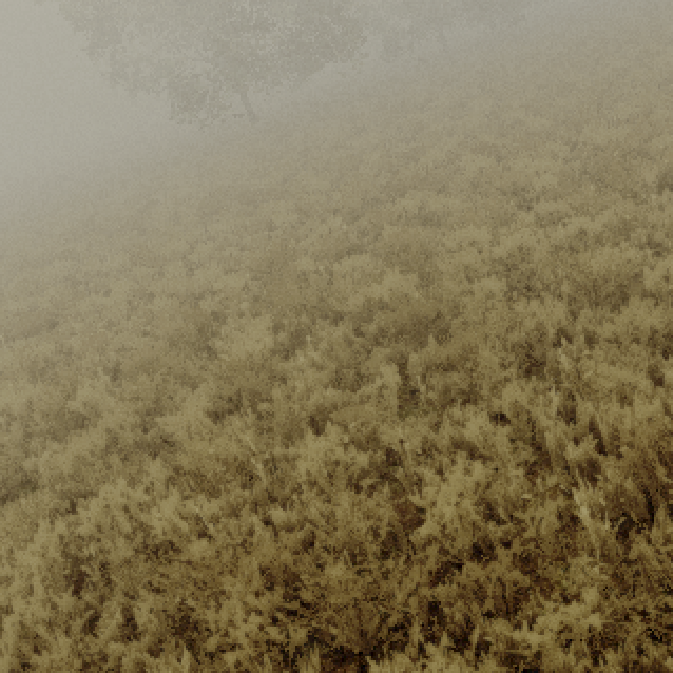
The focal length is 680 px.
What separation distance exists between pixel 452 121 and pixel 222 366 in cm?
1402

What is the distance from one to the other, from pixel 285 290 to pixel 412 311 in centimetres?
228

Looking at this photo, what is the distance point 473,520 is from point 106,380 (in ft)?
17.9

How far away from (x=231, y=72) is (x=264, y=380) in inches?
986

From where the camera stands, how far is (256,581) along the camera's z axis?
4.18 m

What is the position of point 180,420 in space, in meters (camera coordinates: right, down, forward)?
(-1.52, 0.79, 6.64)

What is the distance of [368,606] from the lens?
402cm

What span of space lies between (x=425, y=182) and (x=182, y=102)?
1993 centimetres

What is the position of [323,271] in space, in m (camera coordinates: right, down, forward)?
(-0.19, -1.00, 9.91)

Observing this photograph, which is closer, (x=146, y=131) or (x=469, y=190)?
(x=469, y=190)

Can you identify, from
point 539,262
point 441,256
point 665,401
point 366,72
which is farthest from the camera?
point 366,72

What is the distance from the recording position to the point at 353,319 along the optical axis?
26.7ft

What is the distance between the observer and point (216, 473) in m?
5.71

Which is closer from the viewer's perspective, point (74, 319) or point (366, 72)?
point (74, 319)

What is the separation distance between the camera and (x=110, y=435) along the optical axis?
7.08m

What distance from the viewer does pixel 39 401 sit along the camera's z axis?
760 cm

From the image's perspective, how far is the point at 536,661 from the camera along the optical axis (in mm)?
3696

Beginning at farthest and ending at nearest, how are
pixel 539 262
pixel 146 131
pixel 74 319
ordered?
pixel 146 131 → pixel 74 319 → pixel 539 262

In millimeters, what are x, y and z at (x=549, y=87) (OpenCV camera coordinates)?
(5733, -6760, 17757)

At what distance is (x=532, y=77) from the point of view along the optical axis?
65.5 feet

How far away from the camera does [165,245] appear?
13554 mm

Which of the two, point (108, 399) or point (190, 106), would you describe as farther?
point (190, 106)
